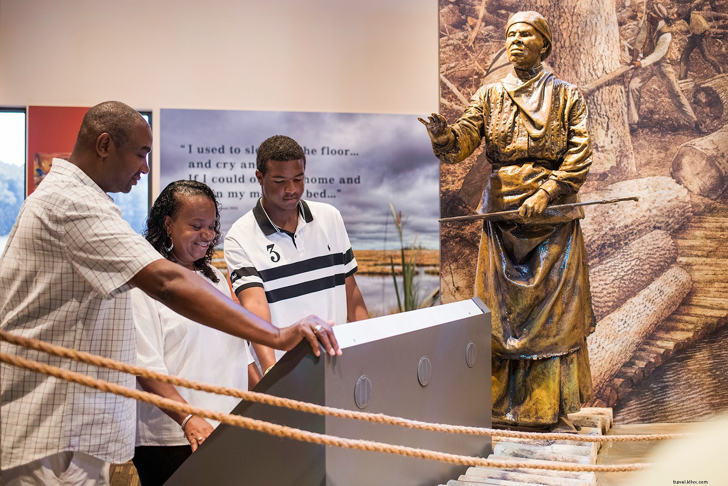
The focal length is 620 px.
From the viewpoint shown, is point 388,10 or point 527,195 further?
point 388,10

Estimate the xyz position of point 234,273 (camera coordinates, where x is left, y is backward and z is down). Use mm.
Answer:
(571, -2732, 133)

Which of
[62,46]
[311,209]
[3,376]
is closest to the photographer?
[3,376]

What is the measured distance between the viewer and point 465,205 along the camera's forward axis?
4535 millimetres

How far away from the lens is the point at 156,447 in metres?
2.22

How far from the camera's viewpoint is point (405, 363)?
213 cm

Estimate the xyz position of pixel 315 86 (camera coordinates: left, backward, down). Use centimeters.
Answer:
(36, -468, -118)

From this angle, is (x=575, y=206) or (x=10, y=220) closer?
(x=575, y=206)

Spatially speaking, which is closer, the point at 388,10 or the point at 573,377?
the point at 573,377

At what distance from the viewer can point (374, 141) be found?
475 centimetres

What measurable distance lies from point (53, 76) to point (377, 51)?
234 cm

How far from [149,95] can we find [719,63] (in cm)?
420

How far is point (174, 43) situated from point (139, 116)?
9.52ft

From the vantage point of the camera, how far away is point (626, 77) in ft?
15.0

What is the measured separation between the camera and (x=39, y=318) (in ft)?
5.56

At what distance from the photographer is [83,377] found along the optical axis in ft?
4.52

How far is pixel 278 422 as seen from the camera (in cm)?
178

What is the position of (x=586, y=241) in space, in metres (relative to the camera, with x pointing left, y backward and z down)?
(-1.63, -4.56, -0.01)

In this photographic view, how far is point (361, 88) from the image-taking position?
15.5ft

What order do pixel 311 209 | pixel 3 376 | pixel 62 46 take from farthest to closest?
pixel 62 46 > pixel 311 209 > pixel 3 376

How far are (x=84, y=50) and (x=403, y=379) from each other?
144 inches

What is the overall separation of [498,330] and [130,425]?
2078 millimetres

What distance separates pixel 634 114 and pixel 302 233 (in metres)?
2.98
